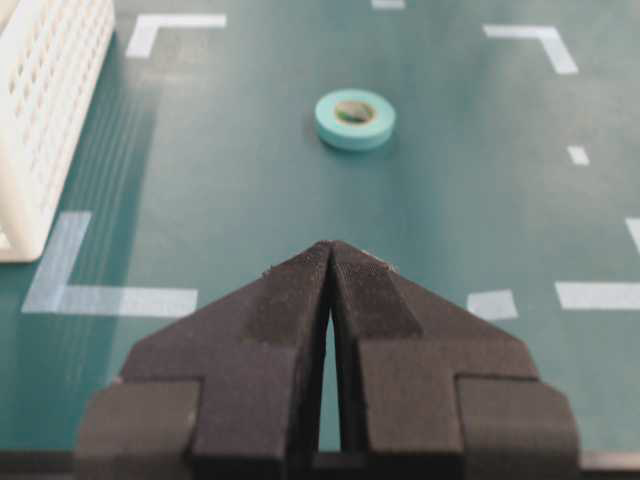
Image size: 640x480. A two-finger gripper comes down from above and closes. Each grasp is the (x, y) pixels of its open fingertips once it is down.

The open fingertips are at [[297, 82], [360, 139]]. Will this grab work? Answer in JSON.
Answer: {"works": false, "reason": "finger_hits_object"}

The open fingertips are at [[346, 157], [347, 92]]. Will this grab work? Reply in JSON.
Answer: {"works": true}

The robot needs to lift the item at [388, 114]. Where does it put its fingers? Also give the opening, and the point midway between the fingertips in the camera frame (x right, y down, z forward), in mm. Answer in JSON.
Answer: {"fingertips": [[300, 118], [408, 129]], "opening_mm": 75, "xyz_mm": [31, -77, 436]}

